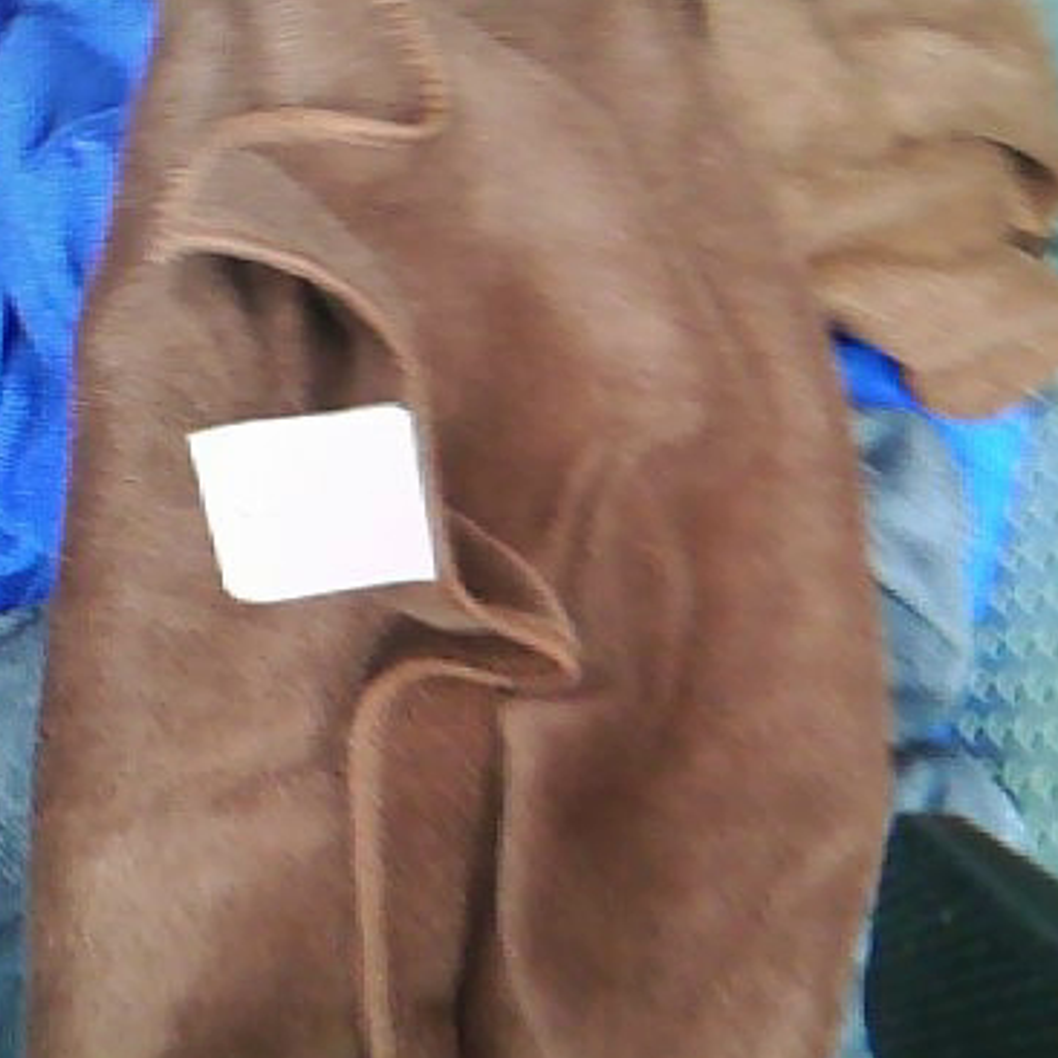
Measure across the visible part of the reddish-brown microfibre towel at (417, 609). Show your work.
Physical size: about 15.5 cm
Opposite edges: (56, 609), (868, 609)
Apparent size = 868 - 56 = 812 px
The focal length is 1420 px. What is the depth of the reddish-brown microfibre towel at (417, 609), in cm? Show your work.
Distance from the camera = focal length * physical size / apparent size = 1420 * 15.5 / 812 = 27.1 cm
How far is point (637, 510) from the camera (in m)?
0.264
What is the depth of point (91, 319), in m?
0.241
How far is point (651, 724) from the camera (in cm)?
25.9
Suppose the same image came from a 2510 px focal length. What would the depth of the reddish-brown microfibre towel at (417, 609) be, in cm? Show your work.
Distance from the camera = focal length * physical size / apparent size = 2510 * 15.5 / 812 = 47.9 cm
